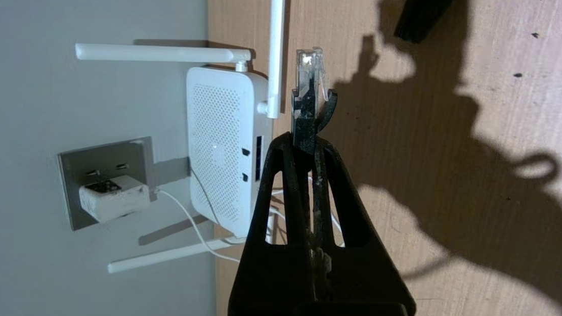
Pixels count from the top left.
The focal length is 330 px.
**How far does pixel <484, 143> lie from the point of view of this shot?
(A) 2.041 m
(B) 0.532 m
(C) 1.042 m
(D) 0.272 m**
(D)

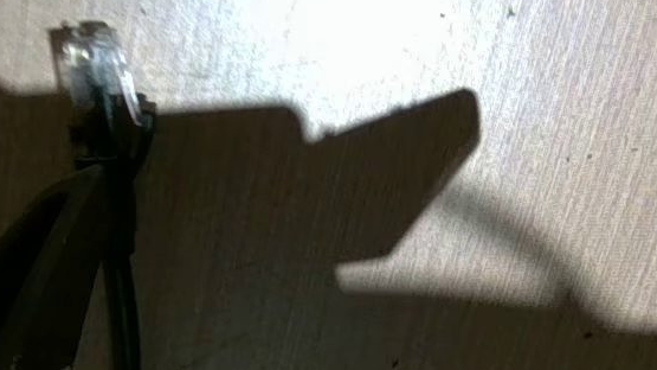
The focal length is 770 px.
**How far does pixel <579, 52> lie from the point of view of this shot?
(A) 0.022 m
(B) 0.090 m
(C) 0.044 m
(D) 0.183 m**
(D)

